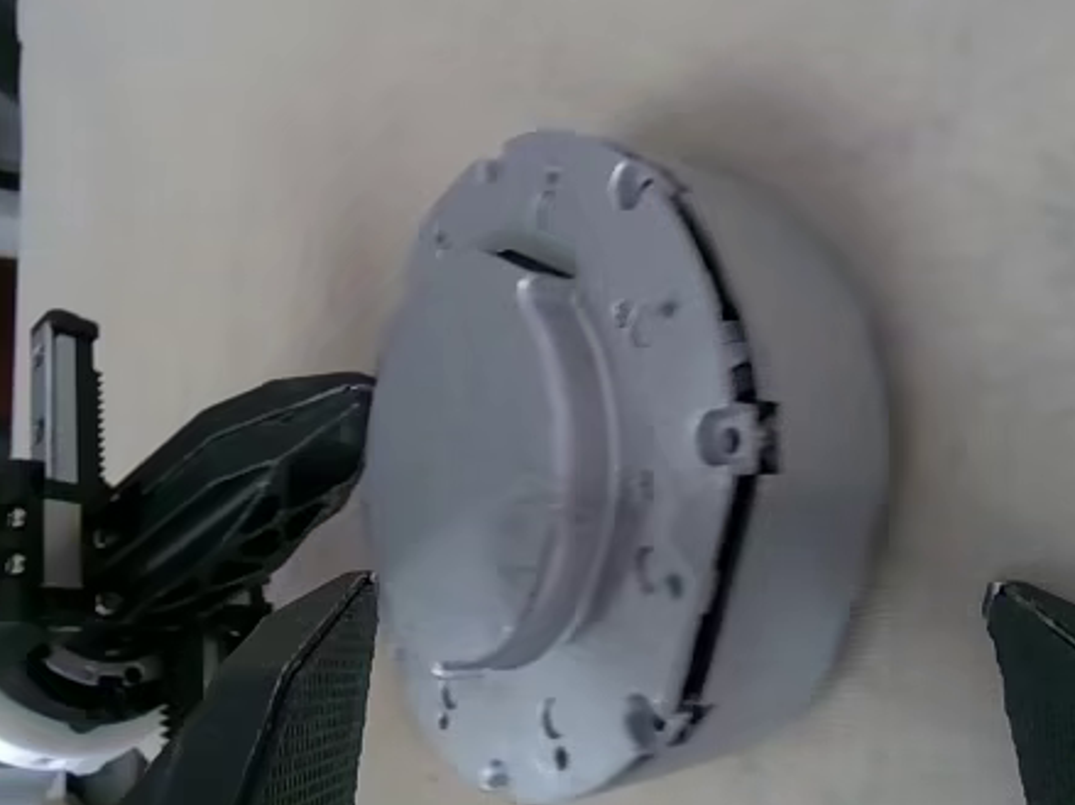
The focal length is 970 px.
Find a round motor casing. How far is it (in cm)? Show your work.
Pixel: (628, 483)
Opposite edges: (536, 803), (699, 173)
Apparent size = √((699 − 536)² + (803 − 173)²) = 651 px
Actual size ≈ 7.8 cm
Distance from the camera = focal length × actual size ÷ apparent size = 970 × 7.8 ÷ 651 = 11.6 cm
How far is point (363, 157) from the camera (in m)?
0.237
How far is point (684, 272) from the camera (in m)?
0.095
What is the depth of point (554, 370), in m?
0.111
